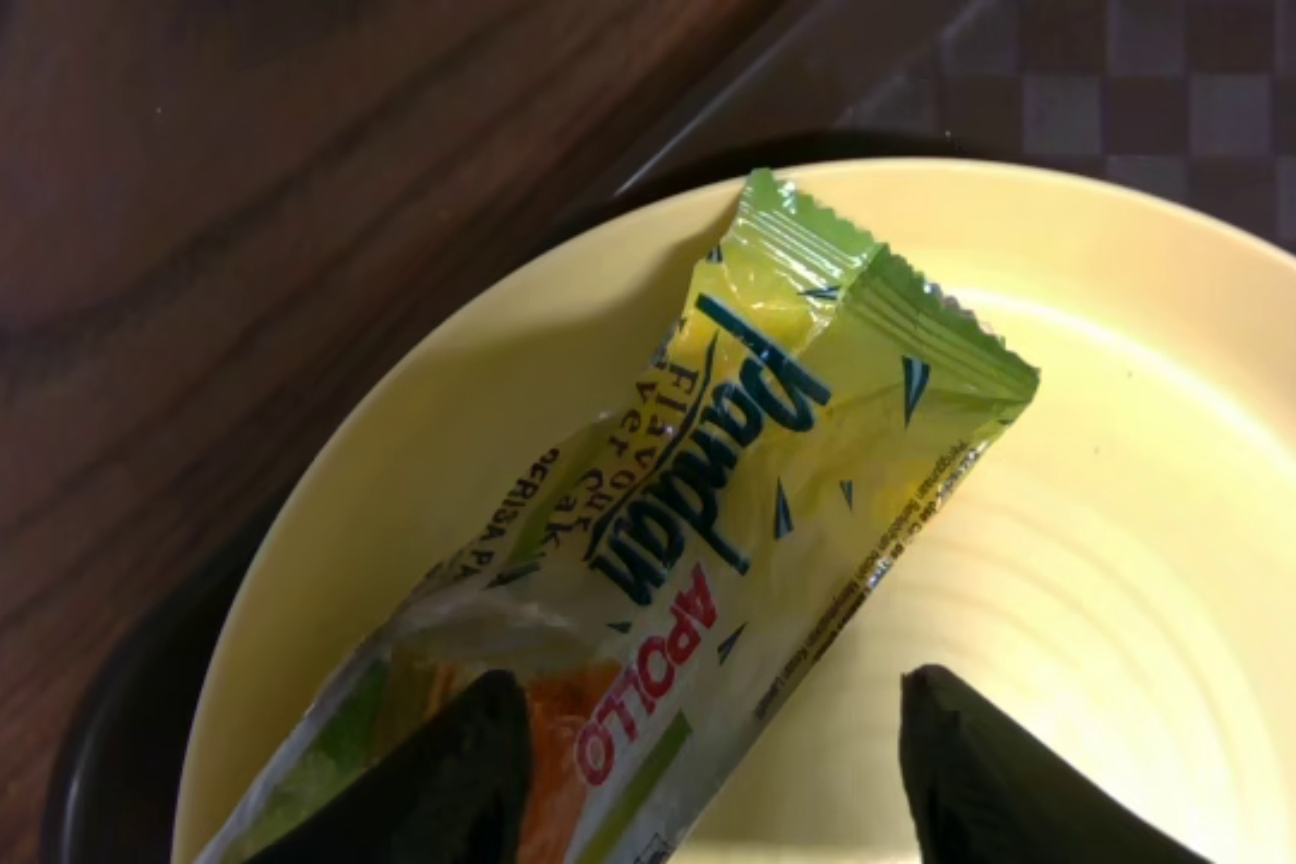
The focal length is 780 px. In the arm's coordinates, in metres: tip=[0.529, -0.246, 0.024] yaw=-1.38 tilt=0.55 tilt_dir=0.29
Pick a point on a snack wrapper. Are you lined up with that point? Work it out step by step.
Snack wrapper: pixel (663, 577)
Where the gripper would land: (698, 706)
Gap right in the image ≈ -0.005 m
Gap up in the image ≈ 0.015 m
Image right, in the arm's axes = (cos(yaw), sin(yaw)) = (cos(-1.38), sin(-1.38)) = (0.190, -0.982)
Image up, in the arm's axes = (-sin(yaw), cos(yaw)) = (0.982, 0.190)
Move = gap right × image right + gap up × image up = -0.005 × (0.190, -0.982) + 0.015 × (0.982, 0.190) = (0.014, 0.008) m
New position = tip + move = (0.529, -0.246) + (0.014, 0.008) = (0.543, -0.238) m
Length of the move = √(0.014² + 0.008²) = 0.016 m
Lined up (within 0.02 m)? 0.016 < 0.02, so yes
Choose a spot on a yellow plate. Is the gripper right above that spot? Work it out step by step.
Yellow plate: pixel (1182, 577)
Where the gripper would land: (698, 706)
Gap right in the image ≈ 0.067 m
Gap up in the image ≈ 0.016 m
Image right, in the arm's axes = (cos(yaw), sin(yaw)) = (cos(-1.38), sin(-1.38)) = (0.190, -0.982)
Image up, in the arm's axes = (-sin(yaw), cos(yaw)) = (0.982, 0.190)
Move = gap right × image right + gap up × image up = 0.067 × (0.190, -0.982) + 0.016 × (0.982, 0.190) = (0.028, -0.063) m
New position = tip + move = (0.529, -0.246) + (0.028, -0.063) = (0.557, -0.309) m
Length of the move = √(0.028² + (-0.063)²) = 0.069 m
Lined up (within 0.02 m)? 0.069 ≥ 0.02, so no
